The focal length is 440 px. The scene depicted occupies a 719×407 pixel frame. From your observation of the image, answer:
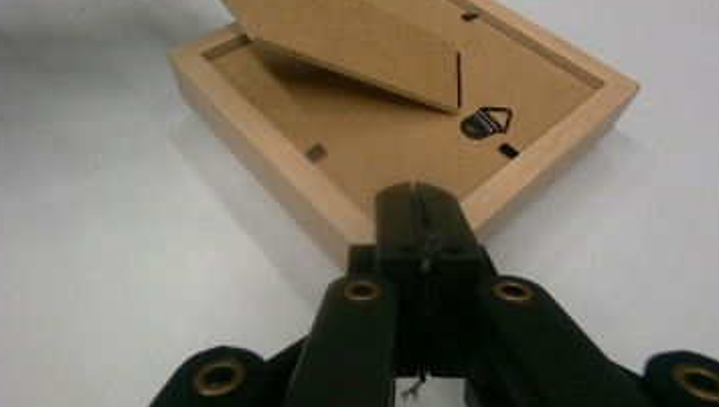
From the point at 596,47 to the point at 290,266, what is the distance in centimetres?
18.3

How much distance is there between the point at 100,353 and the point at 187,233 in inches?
1.70

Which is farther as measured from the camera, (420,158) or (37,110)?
(37,110)

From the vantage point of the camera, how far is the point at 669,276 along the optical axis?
142 millimetres

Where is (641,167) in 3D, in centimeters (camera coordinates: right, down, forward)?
(11.0, -1.4, 16.9)

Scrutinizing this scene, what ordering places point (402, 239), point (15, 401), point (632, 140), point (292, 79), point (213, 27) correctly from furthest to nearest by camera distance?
point (213, 27), point (632, 140), point (292, 79), point (15, 401), point (402, 239)

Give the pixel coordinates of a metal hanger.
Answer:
[487,120]

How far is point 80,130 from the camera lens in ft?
0.57

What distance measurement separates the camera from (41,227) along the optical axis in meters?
0.15

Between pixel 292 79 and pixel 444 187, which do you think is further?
pixel 292 79

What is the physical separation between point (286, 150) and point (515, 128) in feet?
0.24

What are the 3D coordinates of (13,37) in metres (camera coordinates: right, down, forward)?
(-0.162, -0.078, 0.207)

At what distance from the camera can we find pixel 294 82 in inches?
6.09

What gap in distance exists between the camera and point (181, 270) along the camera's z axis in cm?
14.2

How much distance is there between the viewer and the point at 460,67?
16.0 centimetres

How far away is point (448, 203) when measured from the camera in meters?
0.09

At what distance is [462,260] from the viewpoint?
0.08 metres

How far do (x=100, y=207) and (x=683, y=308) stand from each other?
19.6 cm
